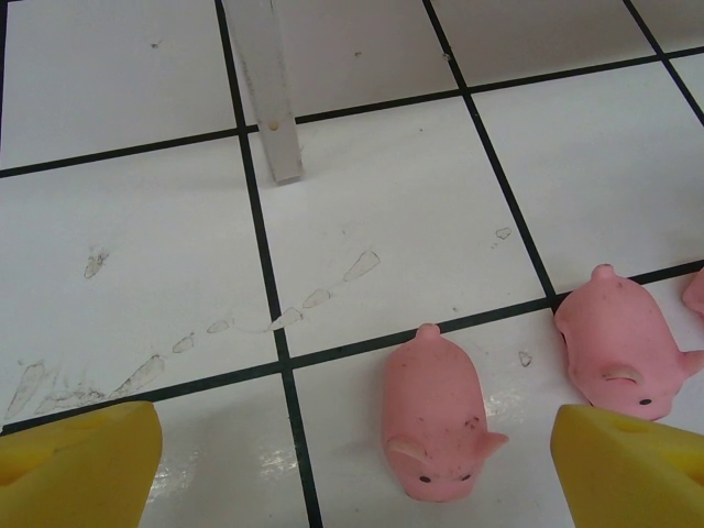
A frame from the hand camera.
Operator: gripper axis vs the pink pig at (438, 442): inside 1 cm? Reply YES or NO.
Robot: NO
